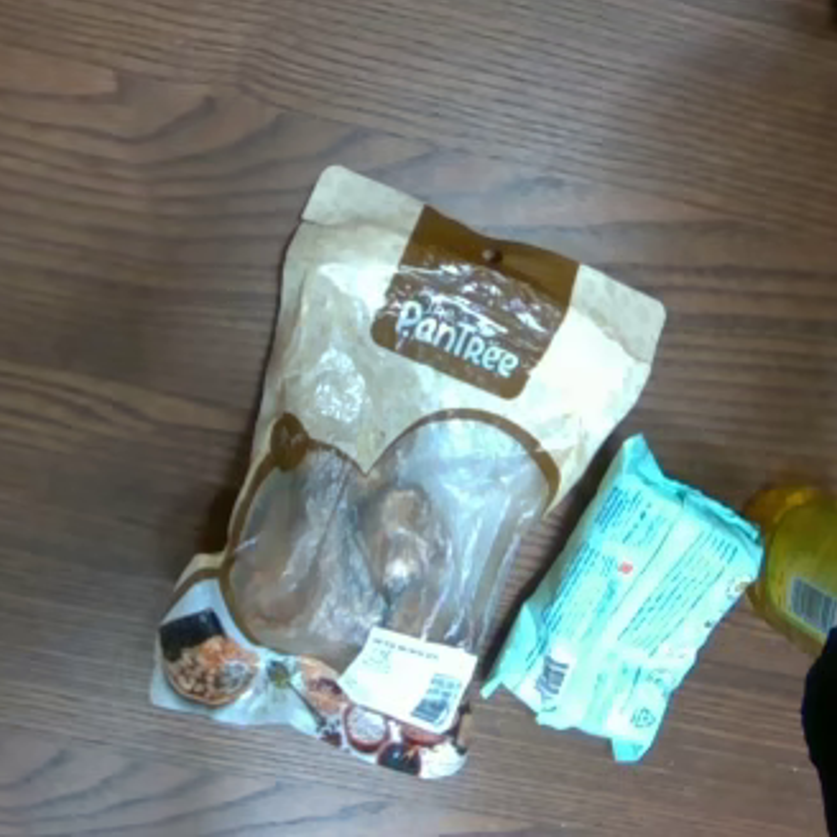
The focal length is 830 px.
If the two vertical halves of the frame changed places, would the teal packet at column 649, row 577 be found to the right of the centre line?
no

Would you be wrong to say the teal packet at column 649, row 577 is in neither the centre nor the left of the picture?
no

